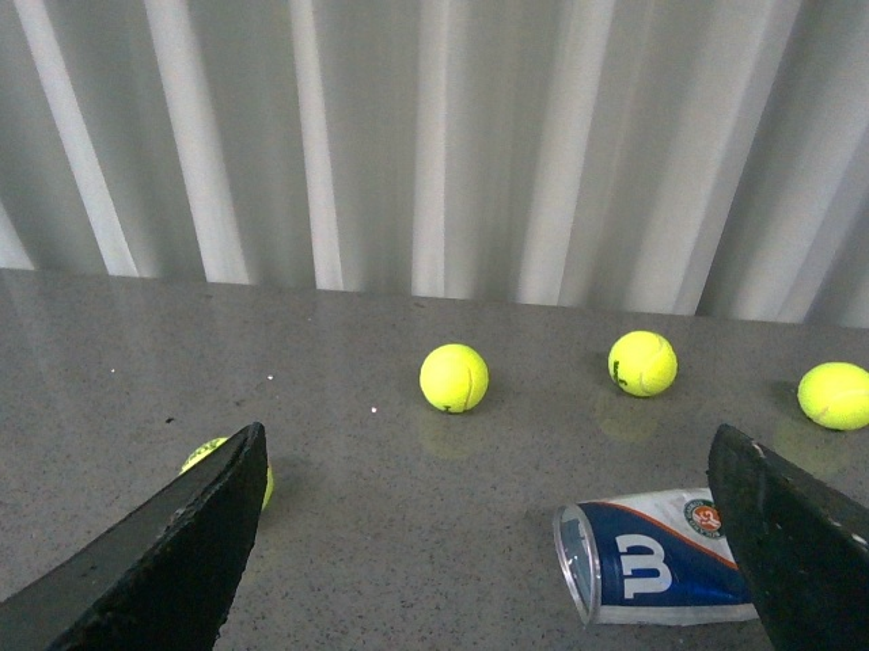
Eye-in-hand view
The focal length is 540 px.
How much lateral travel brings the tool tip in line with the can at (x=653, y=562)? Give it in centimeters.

right 13.0

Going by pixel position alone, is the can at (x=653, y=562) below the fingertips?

yes

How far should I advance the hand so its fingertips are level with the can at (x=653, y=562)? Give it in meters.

0.143

